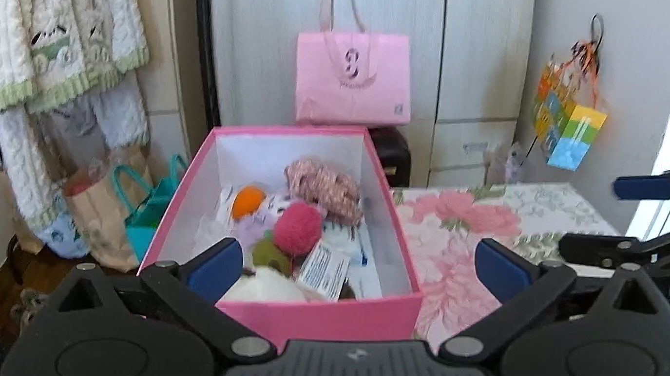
- Vertical direction only, in the image: which way is the pink storage box located at <235, 156> from the red-pink pompom located at <297, 228>, up or down?
A) up
B) down
- A
- Imagine sliding the red-pink pompom located at <297, 228> to where the orange ball located at <249, 197> is: how far left/right, up/down and forward/back does it go, by the camera's axes?
A) 3.0 inches to the left, then 0.8 inches down, then 3.5 inches forward
B) 3.0 inches to the left, then 0.8 inches up, then 3.5 inches forward
C) 3.0 inches to the right, then 0.8 inches up, then 3.5 inches forward
D) 3.0 inches to the right, then 0.8 inches down, then 3.5 inches forward
- B
- Is the gripper opening of 0.8 inches wide enough to fit around the red-pink pompom located at <297, 228>?
A) No
B) Yes
- A
